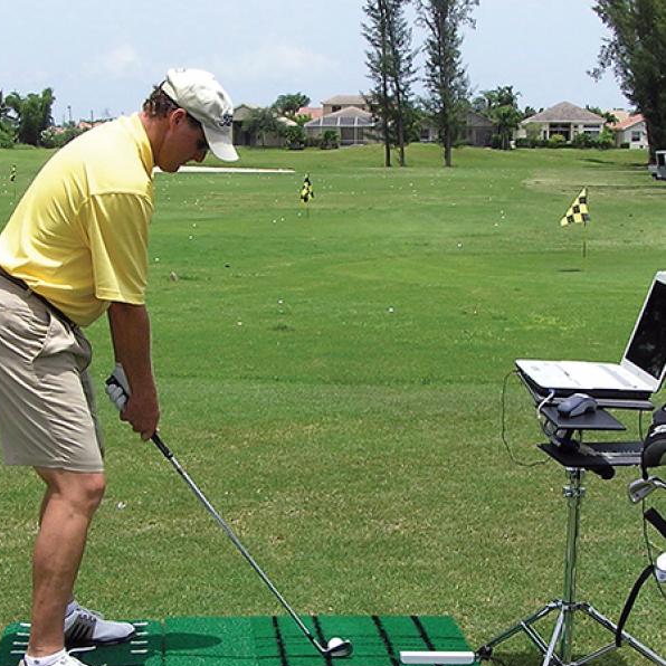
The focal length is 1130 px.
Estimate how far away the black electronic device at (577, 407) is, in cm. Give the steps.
Endpoints: (557, 411), (595, 399)
Actual span ≈ 12.5 cm
Span in the image = √((595 − 557)² + (411 − 399)²) = 40 px
Depth = focal length × actual span / span in the image = 1130 × 12.5 / 40 = 353.1 cm
